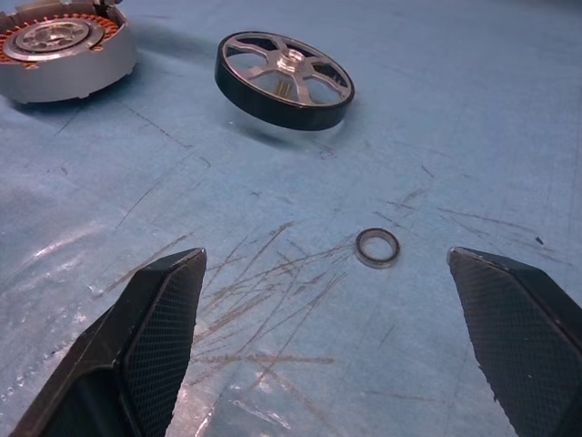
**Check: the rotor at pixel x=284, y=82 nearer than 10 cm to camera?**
no

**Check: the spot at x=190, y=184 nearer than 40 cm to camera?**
yes

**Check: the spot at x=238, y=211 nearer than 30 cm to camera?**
yes

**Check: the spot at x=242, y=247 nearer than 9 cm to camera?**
no

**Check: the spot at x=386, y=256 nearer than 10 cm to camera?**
no

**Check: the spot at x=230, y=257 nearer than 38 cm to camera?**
yes

